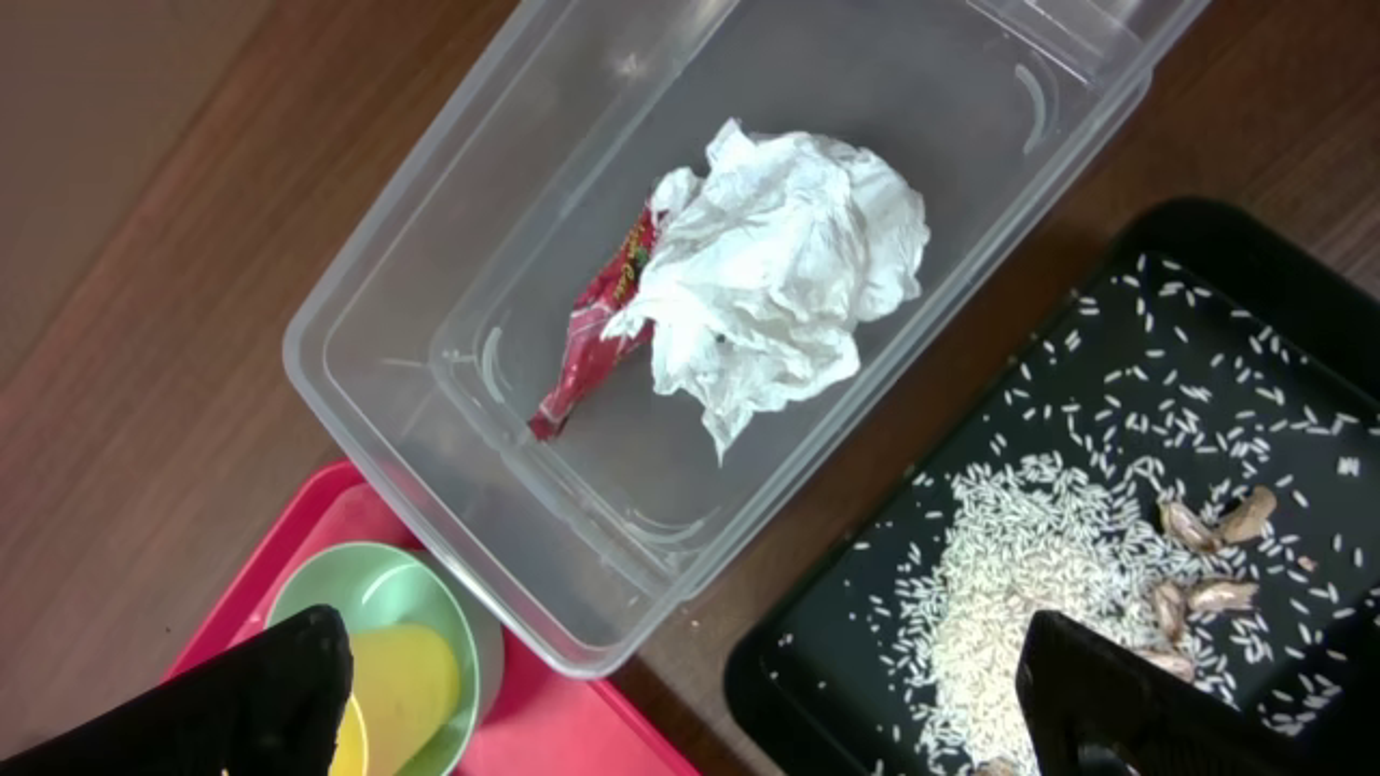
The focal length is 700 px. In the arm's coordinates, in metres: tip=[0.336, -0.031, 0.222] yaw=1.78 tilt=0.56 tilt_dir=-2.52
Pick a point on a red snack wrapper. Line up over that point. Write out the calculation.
Red snack wrapper: at (596, 354)
Going straight down, the gripper lands at: (810, 503)
Gap right in the picture ≈ -0.098 m
Gap up in the picture ≈ 0.068 m
Picture right, in the arm's axes = (cos(yaw), sin(yaw)) = (cos(1.78), sin(1.78)) = (-0.208, 0.978)
Picture up, in the arm's axes = (-sin(yaw), cos(yaw)) = (-0.978, -0.208)
Move = gap right × picture right + gap up × picture up = -0.098 × (-0.208, 0.978) + 0.068 × (-0.978, -0.208) = (-0.046, -0.110) m
Goal = tip + move = (0.336, -0.031) + (-0.046, -0.110) = (0.290, -0.141) m
Distance to move = √((-0.046)² + (-0.110)²) = 0.119 m
Already lined up (within 0.02 m)? 0.119 ≥ 0.02, so no
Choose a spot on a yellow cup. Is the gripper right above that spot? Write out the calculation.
Yellow cup: at (404, 699)
Going straight down, the gripper lands at: (810, 503)
Gap right in the picture ≈ -0.167 m
Gap up in the picture ≈ -0.083 m
Picture right, in the arm's axes = (cos(yaw), sin(yaw)) = (cos(1.78), sin(1.78)) = (-0.208, 0.978)
Picture up, in the arm's axes = (-sin(yaw), cos(yaw)) = (-0.978, -0.208)
Move = gap right × picture right + gap up × picture up = -0.167 × (-0.208, 0.978) + (-0.083) × (-0.978, -0.208) = (0.116, -0.146) m
Goal = tip + move = (0.336, -0.031) + (0.116, -0.146) = (0.452, -0.177) m
Distance to move = √(0.116² + (-0.146)²) = 0.186 m
Lined up (within 0.02 m)? 0.186 ≥ 0.02, so no
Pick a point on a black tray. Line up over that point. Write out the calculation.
Black tray: at (816, 703)
Going straight down, the gripper lands at: (810, 503)
Gap right in the picture ≈ 0.001 m
Gap up in the picture ≈ -0.089 m
Picture right, in the arm's axes = (cos(yaw), sin(yaw)) = (cos(1.78), sin(1.78)) = (-0.208, 0.978)
Picture up, in the arm's axes = (-sin(yaw), cos(yaw)) = (-0.978, -0.208)
Move = gap right × picture right + gap up × picture up = 0.001 × (-0.208, 0.978) + (-0.089) × (-0.978, -0.208) = (0.087, 0.019) m
Goal = tip + move = (0.336, -0.031) + (0.087, 0.019) = (0.423, -0.012) m
Distance to move = √(0.087² + 0.019²) = 0.089 m
Already lined up (within 0.02 m)? 0.089 ≥ 0.02, so no
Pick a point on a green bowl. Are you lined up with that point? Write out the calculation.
Green bowl: at (367, 578)
Going straight down, the gripper lands at: (810, 503)
Gap right in the picture ≈ -0.212 m
Gap up in the picture ≈ -0.041 m
Picture right, in the arm's axes = (cos(yaw), sin(yaw)) = (cos(1.78), sin(1.78)) = (-0.208, 0.978)
Picture up, in the arm's axes = (-sin(yaw), cos(yaw)) = (-0.978, -0.208)
Move = gap right × picture right + gap up × picture up = -0.212 × (-0.208, 0.978) + (-0.041) × (-0.978, -0.208) = (0.084, -0.199) m
Goal = tip + move = (0.336, -0.031) + (0.084, -0.199) = (0.420, -0.230) m
Distance to move = √(0.084² + (-0.199)²) = 0.216 m
Lined up (within 0.02 m)? 0.216 ≥ 0.02, so no
